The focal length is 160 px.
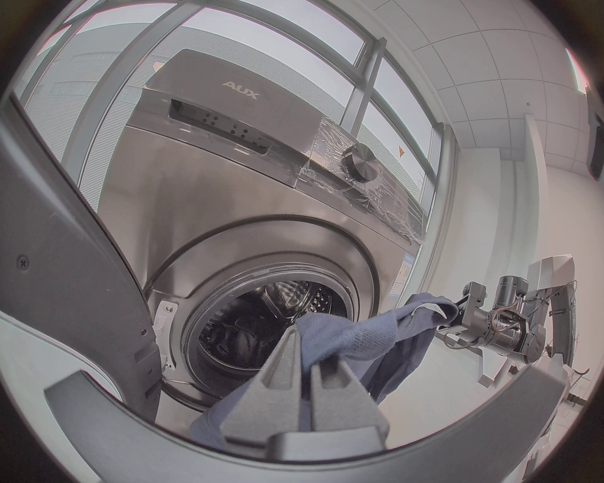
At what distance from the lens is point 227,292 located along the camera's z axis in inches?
7.34

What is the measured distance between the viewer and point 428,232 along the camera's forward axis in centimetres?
169.9

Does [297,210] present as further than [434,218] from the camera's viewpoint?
No

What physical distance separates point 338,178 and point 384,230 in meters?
0.141

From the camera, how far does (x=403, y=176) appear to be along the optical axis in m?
1.486

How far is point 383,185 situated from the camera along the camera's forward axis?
0.832 feet

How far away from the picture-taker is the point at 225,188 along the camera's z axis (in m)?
0.159

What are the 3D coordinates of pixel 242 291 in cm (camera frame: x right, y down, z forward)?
(-7.5, 6.4, 19.4)

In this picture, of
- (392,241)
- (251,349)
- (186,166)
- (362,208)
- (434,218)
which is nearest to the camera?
(186,166)

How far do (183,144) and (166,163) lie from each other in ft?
0.087

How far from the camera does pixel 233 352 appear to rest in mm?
351

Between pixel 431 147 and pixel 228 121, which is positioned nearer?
pixel 228 121

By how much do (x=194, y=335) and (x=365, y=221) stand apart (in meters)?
0.303

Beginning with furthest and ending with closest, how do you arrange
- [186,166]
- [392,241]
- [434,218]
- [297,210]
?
[434,218] > [392,241] > [297,210] > [186,166]

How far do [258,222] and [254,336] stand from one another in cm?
36.3

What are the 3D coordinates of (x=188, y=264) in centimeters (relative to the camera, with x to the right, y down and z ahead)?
(-12.8, 2.7, 16.3)

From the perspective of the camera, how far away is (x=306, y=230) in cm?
21.7

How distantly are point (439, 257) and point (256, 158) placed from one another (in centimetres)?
260.1

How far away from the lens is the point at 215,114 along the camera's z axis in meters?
0.128

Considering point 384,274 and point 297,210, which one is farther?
point 384,274

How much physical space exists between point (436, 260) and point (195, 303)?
8.152 feet

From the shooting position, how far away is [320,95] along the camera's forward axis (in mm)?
930

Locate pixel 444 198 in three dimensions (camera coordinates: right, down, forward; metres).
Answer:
(1.783, -0.520, 1.586)
